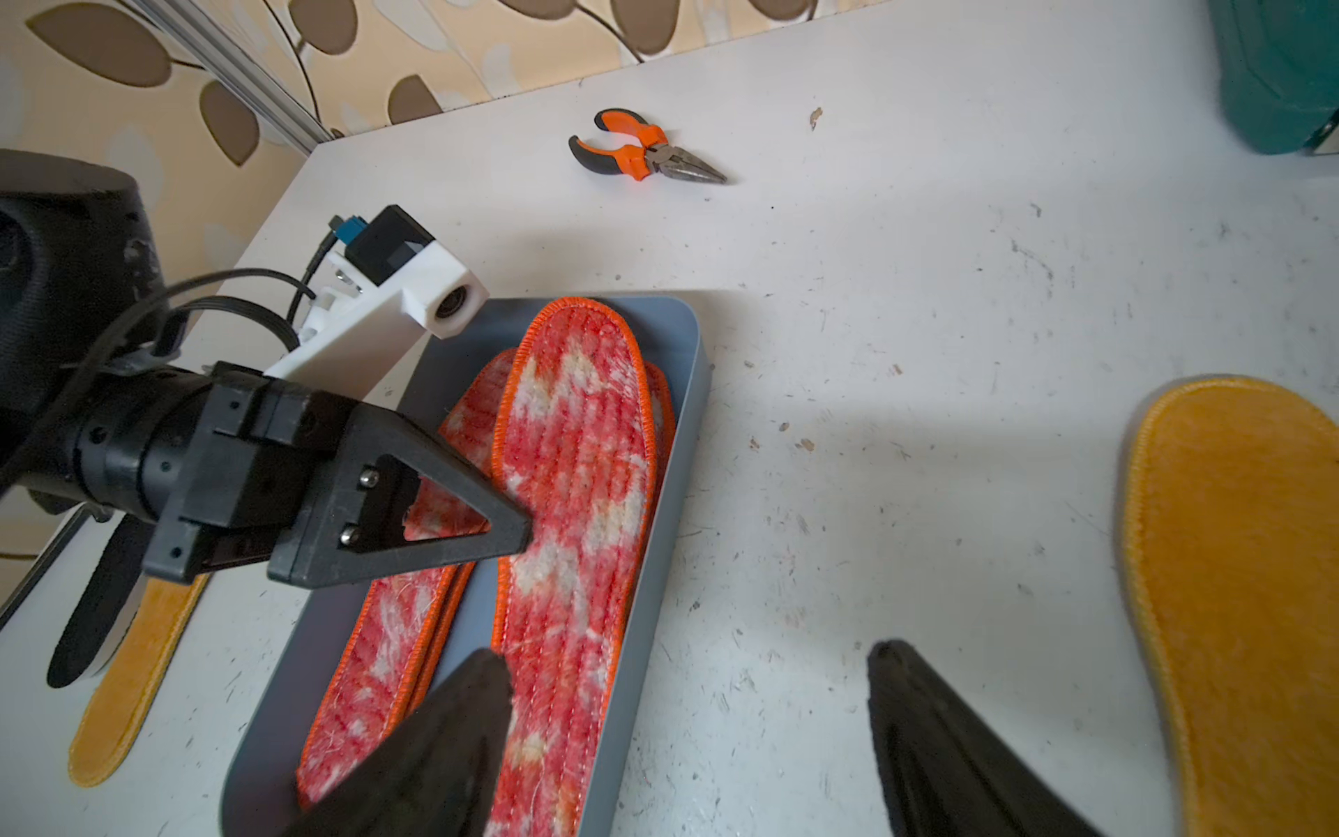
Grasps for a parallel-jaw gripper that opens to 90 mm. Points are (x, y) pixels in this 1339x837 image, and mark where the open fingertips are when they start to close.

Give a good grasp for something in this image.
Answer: [[625, 190], [669, 128]]

